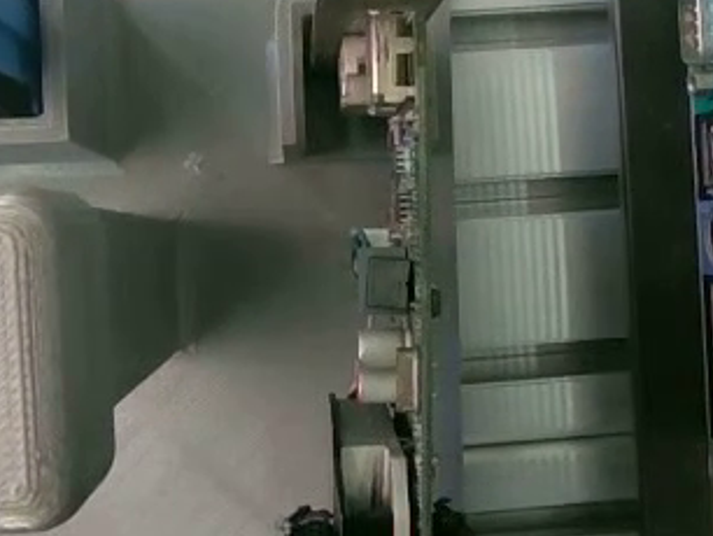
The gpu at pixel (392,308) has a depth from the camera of 0.148 meters.
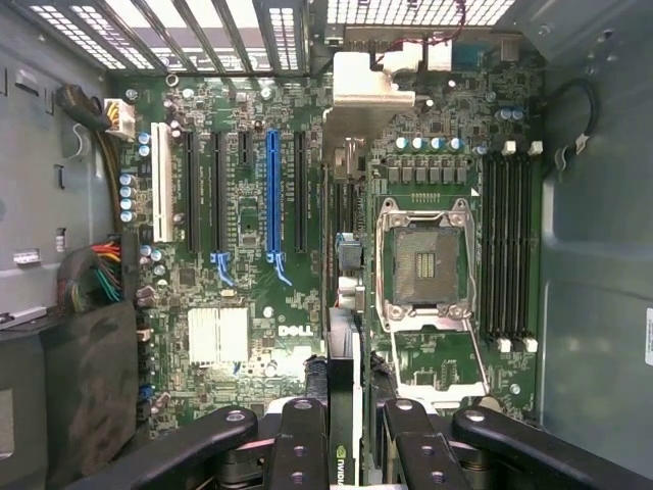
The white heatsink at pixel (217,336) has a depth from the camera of 0.303 meters.
